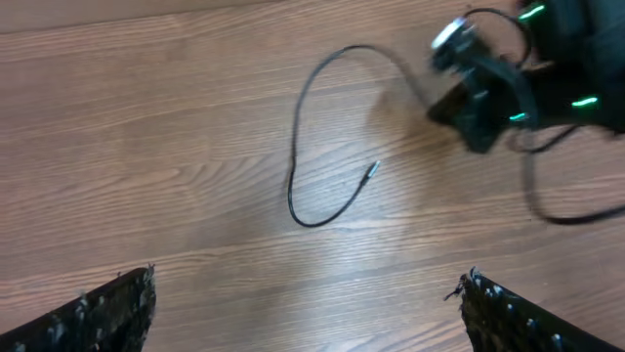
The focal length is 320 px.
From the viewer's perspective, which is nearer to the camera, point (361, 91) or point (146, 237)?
point (146, 237)

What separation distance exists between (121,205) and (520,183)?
60.9cm

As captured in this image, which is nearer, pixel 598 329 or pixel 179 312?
pixel 179 312

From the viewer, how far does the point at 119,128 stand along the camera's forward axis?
0.48 metres

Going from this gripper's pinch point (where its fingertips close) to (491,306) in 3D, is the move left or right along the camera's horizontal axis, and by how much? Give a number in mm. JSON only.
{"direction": "right", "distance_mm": 47}

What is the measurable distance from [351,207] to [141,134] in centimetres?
33.6

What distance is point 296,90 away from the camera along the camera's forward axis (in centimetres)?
50.2

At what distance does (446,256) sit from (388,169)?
157 millimetres

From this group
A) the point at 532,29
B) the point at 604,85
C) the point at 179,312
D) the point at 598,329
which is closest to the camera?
the point at 604,85

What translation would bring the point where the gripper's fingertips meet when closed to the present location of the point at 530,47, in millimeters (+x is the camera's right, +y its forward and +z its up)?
(190, 178, 146)

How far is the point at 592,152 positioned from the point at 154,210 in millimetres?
696

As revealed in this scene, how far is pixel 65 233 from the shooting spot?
449 millimetres

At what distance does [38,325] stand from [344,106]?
1.557 ft

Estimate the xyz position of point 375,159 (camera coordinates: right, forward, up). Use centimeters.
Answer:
(9.5, 49.2, 2.6)

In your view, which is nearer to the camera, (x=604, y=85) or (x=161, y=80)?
(x=604, y=85)

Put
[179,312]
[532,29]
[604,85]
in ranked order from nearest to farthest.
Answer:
[604,85] < [532,29] < [179,312]

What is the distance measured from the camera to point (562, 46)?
254 millimetres

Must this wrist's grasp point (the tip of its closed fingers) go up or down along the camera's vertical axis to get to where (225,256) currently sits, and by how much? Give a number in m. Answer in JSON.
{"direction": "down", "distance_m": 0.081}

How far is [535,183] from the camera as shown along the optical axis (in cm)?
50.1

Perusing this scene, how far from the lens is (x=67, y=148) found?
18.42 inches

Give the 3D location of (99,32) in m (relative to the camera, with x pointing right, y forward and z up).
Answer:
(-0.341, 0.499, 0.229)

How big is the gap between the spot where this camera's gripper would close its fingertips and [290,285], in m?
0.38

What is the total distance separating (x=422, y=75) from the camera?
20.42 inches

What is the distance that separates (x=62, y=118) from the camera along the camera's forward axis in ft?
1.56

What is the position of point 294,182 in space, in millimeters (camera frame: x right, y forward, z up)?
(-29, 479, -9)

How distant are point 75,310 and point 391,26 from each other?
56.9 centimetres

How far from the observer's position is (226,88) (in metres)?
0.50
